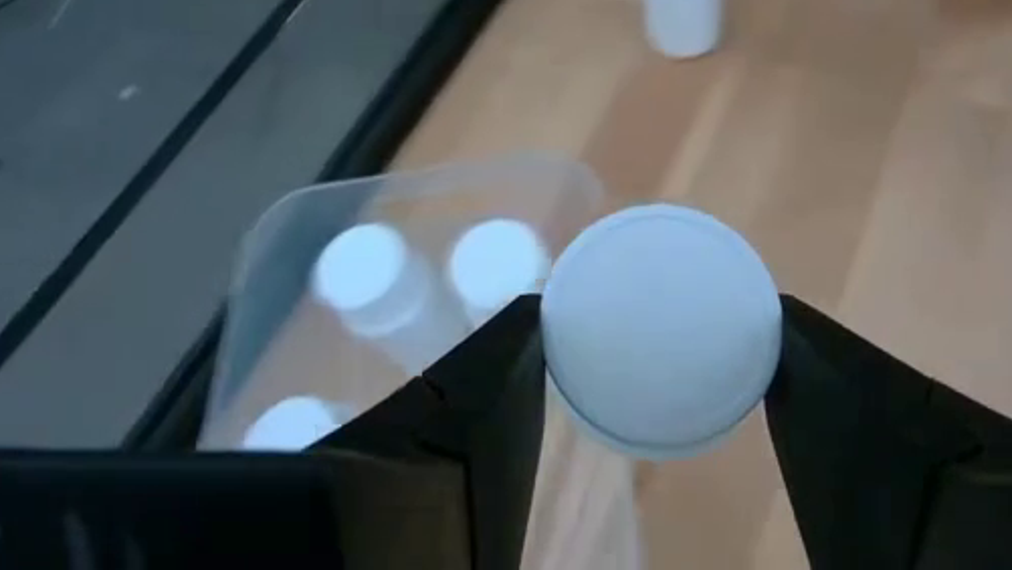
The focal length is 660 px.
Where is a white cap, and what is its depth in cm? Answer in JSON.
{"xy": [659, 306], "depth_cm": 9.3}
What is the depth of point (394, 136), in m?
0.356
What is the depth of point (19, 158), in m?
1.605
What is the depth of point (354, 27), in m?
1.640
